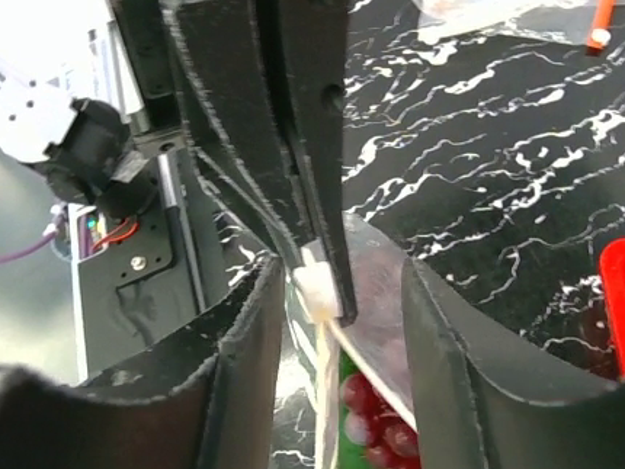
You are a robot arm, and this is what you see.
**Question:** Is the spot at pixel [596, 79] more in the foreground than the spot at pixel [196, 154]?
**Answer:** no

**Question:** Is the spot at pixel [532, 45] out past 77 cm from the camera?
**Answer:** no

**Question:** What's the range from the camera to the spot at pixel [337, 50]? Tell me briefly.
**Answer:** It's 16.2 cm away.

